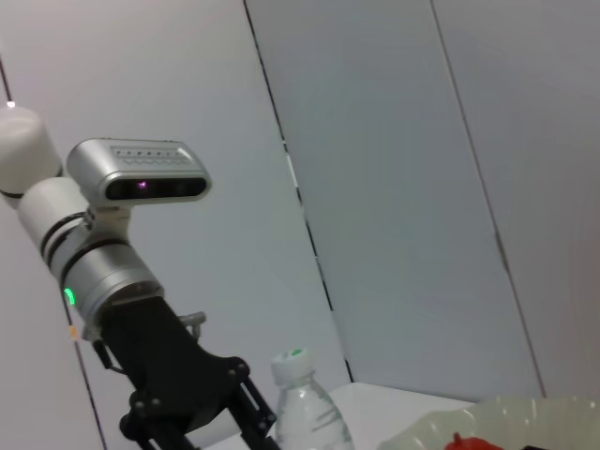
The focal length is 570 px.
**What is the distance between the camera and pixel 309,124 (cm)?**
~91.6 cm

**What is the distance between the camera and pixel 262,191 (cm)?**
~97.6 cm

**What is the distance between the camera and the upright bottle at 305,408 (cm)?**
~43.4 cm

**What is the distance between the camera and pixel 133,242 (cm)?**
~88.2 cm

